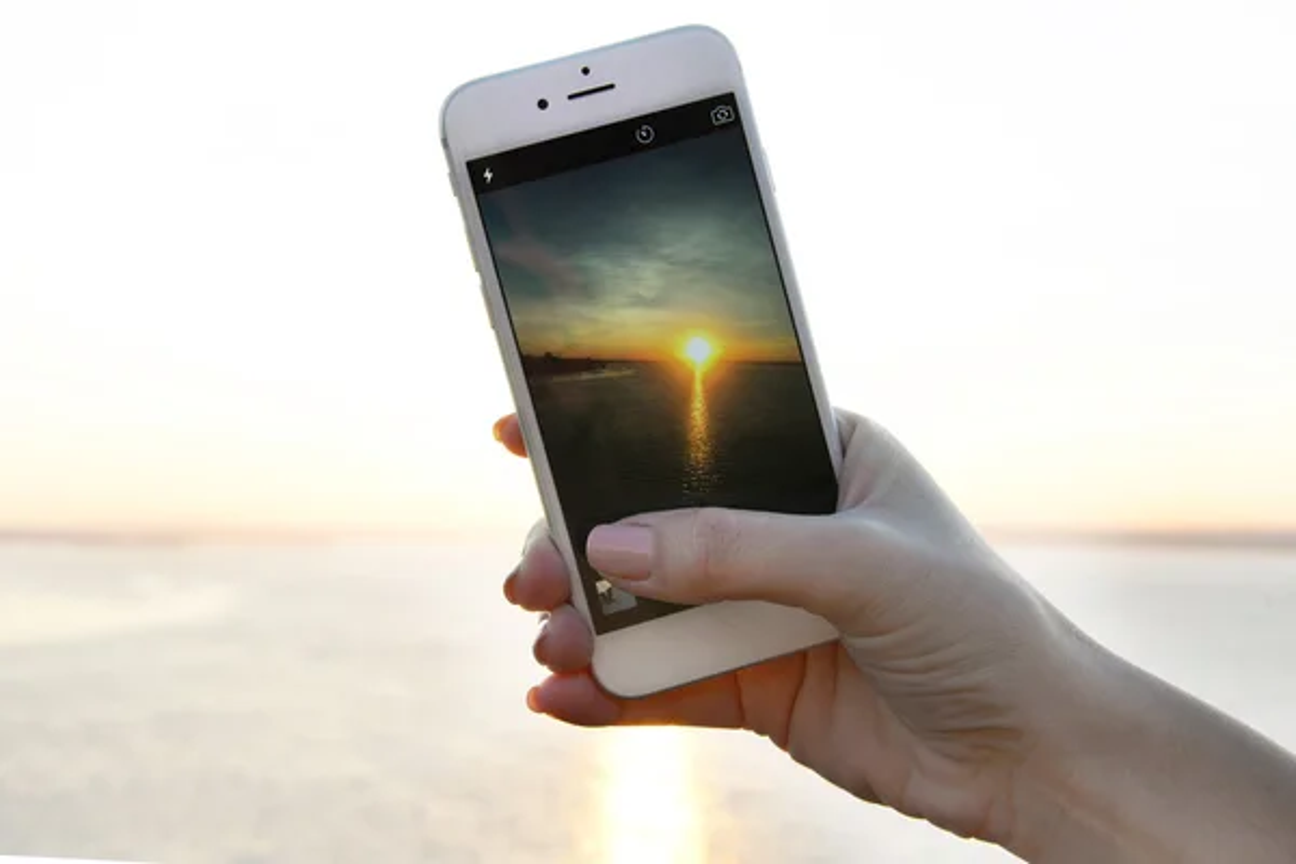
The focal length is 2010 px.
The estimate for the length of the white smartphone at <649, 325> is 13.4 centimeters.
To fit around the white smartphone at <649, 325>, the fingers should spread 6.2 centimeters.
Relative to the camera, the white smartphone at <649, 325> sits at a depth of 42.1 centimeters.
